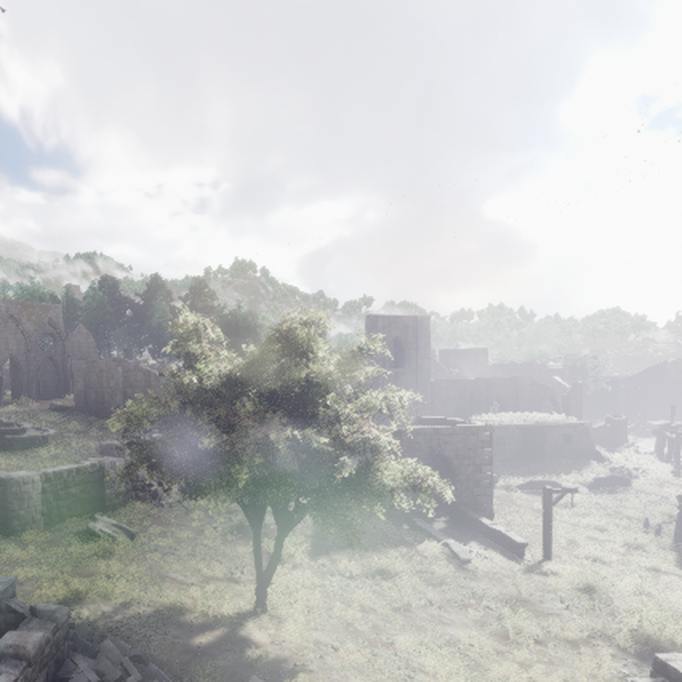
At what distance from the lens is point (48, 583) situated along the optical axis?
15011 mm

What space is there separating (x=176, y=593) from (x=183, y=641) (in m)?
2.88

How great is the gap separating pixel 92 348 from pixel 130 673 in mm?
48657

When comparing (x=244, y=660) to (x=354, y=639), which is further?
(x=354, y=639)

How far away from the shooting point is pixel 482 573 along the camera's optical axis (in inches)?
779

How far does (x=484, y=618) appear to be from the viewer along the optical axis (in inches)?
676

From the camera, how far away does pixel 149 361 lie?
248ft

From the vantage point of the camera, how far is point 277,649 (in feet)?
44.3

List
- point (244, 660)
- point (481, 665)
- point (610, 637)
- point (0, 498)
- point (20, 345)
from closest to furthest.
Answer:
1. point (244, 660)
2. point (481, 665)
3. point (610, 637)
4. point (0, 498)
5. point (20, 345)

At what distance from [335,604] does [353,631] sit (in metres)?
1.47

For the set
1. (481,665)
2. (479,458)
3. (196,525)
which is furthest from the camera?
(479,458)

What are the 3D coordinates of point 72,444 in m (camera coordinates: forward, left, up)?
(33.25, 18.88, -7.30)

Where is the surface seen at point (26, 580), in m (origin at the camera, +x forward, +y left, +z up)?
(15.32, 10.68, -8.13)

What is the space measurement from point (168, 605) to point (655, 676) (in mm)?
13288

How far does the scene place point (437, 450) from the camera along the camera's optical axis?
27.1 metres

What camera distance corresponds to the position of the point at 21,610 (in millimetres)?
9960

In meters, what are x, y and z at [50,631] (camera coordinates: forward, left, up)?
(9.67, 6.26, -6.27)

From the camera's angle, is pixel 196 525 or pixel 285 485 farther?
pixel 196 525

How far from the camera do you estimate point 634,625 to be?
17.3 metres

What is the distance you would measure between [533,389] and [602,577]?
106 feet

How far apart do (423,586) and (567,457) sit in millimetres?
27316

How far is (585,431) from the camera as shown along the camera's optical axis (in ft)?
142

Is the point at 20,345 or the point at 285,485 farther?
the point at 20,345
